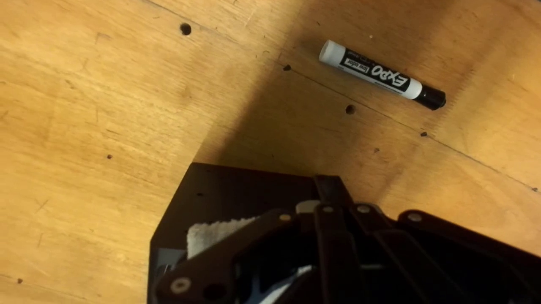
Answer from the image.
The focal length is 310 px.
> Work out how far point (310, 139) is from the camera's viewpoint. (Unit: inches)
~11.5 in
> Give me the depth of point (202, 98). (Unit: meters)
~0.273 m
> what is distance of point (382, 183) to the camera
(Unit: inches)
~12.2 in
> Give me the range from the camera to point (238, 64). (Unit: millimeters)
~266 mm
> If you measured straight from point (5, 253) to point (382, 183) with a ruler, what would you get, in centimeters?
~38.0 cm
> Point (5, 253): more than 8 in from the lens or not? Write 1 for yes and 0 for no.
1
